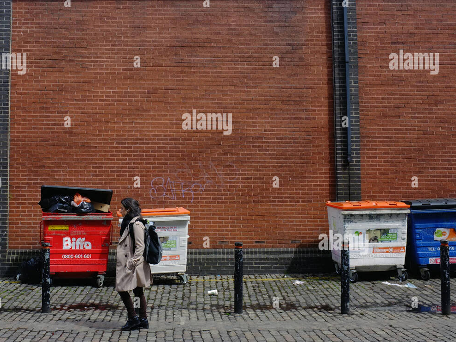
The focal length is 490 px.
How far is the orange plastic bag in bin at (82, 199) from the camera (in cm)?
864.8
